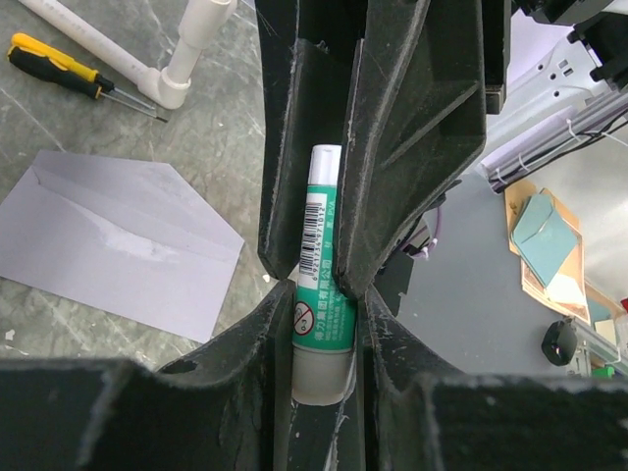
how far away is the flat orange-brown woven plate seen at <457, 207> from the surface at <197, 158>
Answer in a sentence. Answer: The camera can't see the flat orange-brown woven plate from here.
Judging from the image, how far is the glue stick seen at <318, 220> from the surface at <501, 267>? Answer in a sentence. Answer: It comes to 0.727 m.
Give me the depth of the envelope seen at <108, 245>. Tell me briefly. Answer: 0.435 m, roughly.
